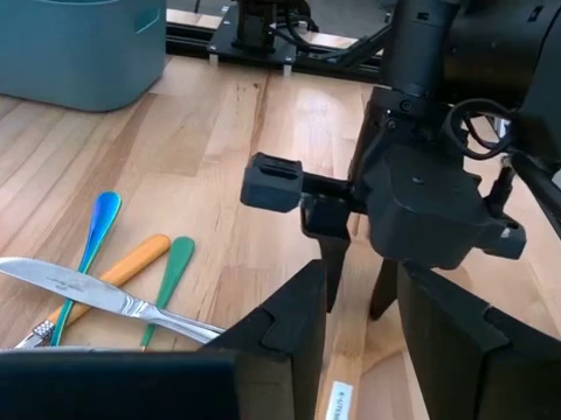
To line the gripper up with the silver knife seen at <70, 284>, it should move 18.4 cm to the left and 7.5 cm down.
